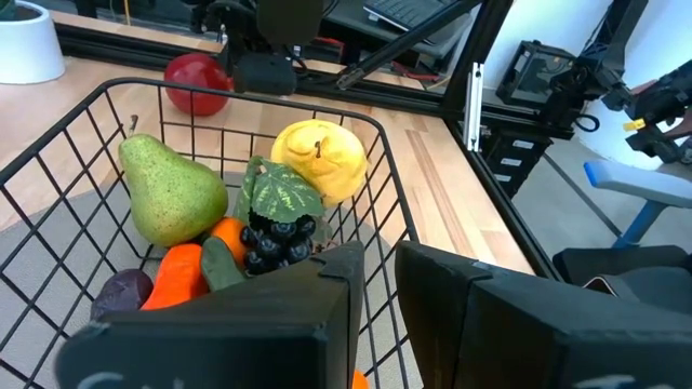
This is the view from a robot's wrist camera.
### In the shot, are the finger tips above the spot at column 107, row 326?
yes

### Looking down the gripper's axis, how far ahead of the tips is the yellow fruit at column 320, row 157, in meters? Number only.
0.158

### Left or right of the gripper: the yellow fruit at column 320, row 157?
left

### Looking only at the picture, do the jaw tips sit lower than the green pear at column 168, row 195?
yes

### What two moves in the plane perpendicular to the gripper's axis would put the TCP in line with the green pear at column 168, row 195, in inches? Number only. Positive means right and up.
(-5.5, -1.1)

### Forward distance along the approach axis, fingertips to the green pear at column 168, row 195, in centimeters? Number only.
13.7

